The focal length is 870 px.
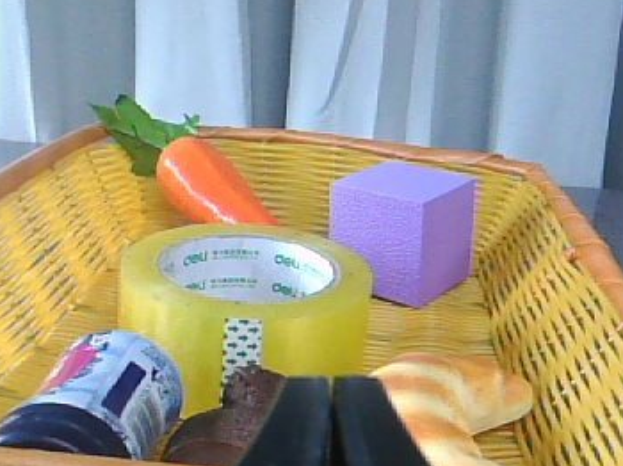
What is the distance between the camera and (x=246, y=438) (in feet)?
0.922

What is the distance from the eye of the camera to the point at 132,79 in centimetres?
78.5

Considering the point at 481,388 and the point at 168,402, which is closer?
the point at 168,402

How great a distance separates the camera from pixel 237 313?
32.7cm

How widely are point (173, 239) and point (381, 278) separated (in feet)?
0.413

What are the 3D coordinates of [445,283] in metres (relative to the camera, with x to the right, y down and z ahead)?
(0.074, 0.028, 0.481)

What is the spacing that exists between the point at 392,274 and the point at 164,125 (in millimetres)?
181

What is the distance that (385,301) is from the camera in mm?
479

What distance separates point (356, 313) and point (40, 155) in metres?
0.203

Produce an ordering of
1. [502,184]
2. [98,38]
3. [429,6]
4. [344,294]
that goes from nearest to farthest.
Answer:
[344,294], [502,184], [429,6], [98,38]

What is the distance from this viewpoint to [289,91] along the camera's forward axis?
75.6cm

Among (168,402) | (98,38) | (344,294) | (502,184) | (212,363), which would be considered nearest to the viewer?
(168,402)

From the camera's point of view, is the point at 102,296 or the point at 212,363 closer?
the point at 212,363

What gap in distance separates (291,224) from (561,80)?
300mm

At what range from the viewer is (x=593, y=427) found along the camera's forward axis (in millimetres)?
310

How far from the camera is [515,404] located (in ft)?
1.146

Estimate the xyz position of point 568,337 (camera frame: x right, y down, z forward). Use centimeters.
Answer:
(11.0, 4.4, 37.2)

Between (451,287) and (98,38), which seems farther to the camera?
(98,38)

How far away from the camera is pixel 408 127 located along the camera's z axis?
2.483 feet

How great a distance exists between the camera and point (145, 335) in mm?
311

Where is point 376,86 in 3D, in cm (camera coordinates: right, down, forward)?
(5.4, -12.3, 72.9)

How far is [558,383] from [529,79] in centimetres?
42.1

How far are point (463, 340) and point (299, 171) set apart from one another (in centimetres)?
17.7
